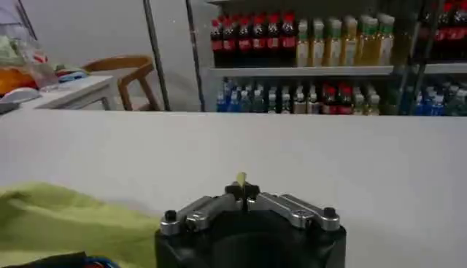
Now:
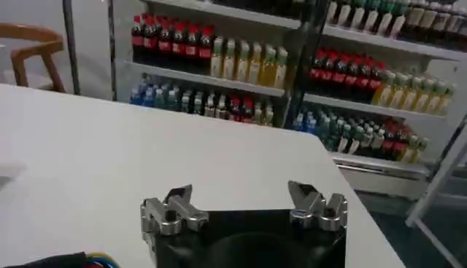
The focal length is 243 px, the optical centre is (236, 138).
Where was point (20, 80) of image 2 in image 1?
[126, 103]
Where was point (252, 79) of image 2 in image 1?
[349, 61]
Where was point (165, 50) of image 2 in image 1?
[246, 48]
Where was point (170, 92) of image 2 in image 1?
[255, 92]
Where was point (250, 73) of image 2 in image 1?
[346, 53]
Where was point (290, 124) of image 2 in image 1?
[408, 106]
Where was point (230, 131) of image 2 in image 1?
[360, 130]
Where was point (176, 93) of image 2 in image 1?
[262, 92]
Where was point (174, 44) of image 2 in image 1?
[255, 40]
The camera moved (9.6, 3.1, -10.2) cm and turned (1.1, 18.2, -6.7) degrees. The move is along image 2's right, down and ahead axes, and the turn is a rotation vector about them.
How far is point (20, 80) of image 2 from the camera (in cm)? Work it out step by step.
Match in image 1: (126, 103)
Lens distortion: small
Corrected for the turn = (126, 103) rotated by (-1.1, -18.2, 6.7) degrees = (20, 80)
Shift in x = 20 - 20 = 0 px, too small to triangulate
Estimated depth: about 121.9 cm
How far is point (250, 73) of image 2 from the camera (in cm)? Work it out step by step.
Match in image 1: (346, 53)
Lens distortion: small
Corrected for the turn = (346, 53) rotated by (-1.1, -18.2, 6.7) degrees = (270, 73)
Shift in x = 270 - 250 = 20 px
Pixels from centre = 270 - 236 = 34 px
Depth = (focal length * move right - pixels from centre * move ahead) / shift = (243 * 9.6 - 34 * (-10.2)) / 20 = (2332.8 - (-346.8)) / 20 = 2679.6 / 20 = 134.0 cm
